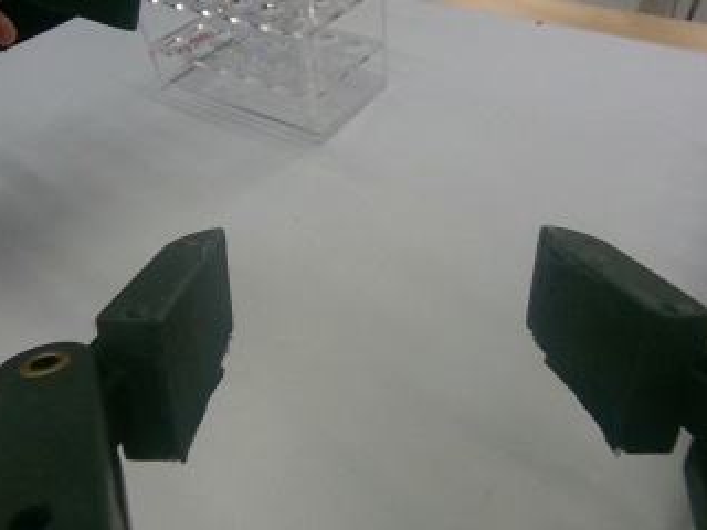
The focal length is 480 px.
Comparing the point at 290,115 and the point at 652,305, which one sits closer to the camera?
the point at 652,305

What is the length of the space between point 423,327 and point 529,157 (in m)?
0.137

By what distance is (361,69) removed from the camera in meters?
0.349

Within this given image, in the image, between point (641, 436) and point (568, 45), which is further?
point (568, 45)

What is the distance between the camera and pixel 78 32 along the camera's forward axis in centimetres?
44.6

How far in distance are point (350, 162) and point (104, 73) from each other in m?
0.242

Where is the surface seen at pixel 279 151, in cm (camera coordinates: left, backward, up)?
(4.7, -30.6, 7.2)

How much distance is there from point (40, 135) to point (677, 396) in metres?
0.392

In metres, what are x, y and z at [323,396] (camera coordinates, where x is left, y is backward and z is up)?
(0.012, -0.196, -0.054)

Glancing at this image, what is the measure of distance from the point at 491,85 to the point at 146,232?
9.84 inches

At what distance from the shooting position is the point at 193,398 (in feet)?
0.259

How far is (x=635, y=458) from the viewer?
6.84 inches

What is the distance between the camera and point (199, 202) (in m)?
0.279

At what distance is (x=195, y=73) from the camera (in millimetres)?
336

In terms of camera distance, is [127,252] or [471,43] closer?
[127,252]

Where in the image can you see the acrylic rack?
(266, 56)

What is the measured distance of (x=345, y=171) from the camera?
11.35 inches

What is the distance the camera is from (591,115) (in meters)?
0.309
